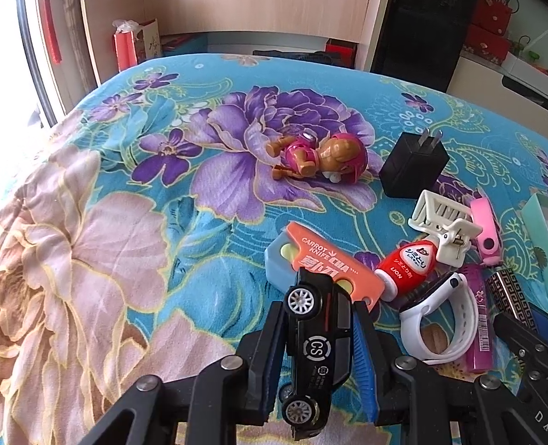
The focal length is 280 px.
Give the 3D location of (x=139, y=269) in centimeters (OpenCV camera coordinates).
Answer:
(-9.1, 3.0, 17.3)

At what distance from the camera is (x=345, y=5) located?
101.0 cm

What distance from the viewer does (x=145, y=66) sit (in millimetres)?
397

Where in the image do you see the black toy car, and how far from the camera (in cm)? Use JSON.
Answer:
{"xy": [316, 341], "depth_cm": 9.9}

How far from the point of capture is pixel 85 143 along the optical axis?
0.821 feet

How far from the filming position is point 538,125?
964 mm

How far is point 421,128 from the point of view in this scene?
283mm

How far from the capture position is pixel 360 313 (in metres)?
0.10

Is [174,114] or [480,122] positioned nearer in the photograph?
[174,114]

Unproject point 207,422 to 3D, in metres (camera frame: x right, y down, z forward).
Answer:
(-0.017, 0.046, 0.053)

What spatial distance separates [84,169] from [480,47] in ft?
5.35

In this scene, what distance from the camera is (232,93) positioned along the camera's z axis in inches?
12.49

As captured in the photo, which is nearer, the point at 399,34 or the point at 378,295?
the point at 378,295

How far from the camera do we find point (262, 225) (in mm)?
197

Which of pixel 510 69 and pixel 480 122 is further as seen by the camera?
pixel 510 69

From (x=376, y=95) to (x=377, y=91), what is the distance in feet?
0.04

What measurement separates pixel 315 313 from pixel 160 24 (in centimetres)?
173.9

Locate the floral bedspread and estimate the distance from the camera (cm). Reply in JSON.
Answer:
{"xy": [79, 255], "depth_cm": 17.8}

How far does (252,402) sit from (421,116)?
34.9 cm

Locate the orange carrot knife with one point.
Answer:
(322,267)
